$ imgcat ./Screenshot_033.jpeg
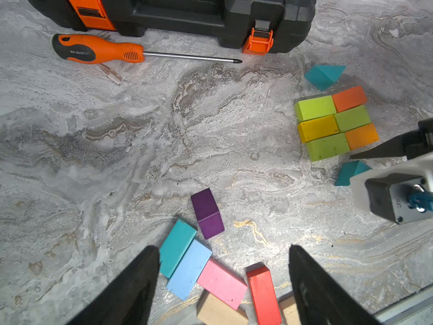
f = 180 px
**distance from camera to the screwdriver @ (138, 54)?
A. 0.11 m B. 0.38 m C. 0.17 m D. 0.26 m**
D.

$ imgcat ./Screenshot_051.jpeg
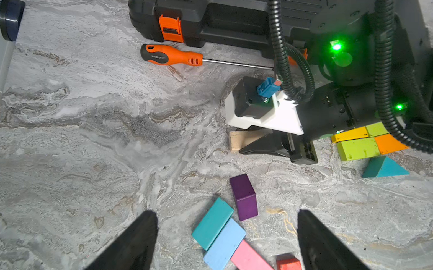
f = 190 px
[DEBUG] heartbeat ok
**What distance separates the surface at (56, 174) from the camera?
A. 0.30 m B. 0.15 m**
A.

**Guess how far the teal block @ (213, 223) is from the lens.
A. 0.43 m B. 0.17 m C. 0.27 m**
C.

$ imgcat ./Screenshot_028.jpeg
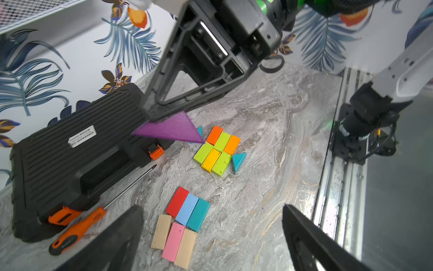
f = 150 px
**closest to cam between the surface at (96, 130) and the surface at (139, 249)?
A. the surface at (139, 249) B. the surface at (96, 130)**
A.

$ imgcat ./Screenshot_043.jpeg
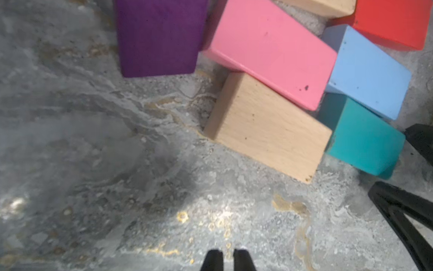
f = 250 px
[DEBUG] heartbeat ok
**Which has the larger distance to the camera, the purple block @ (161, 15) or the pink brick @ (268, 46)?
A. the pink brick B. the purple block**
A.

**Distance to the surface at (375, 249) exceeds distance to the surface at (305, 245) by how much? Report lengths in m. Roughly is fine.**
0.03 m

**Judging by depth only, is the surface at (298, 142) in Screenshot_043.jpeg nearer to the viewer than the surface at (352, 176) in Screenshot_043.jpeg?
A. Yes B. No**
A.

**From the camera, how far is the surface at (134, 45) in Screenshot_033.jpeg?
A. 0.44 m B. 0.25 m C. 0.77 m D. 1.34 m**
B.

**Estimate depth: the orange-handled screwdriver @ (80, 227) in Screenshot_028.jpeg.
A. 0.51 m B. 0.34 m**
B.

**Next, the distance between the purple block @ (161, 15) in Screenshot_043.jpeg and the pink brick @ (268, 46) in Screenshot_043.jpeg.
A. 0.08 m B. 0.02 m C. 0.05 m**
C.

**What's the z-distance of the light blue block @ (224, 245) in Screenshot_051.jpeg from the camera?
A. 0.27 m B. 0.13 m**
A.

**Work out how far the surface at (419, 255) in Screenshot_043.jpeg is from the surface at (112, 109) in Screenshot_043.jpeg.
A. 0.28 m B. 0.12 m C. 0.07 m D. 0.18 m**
D.

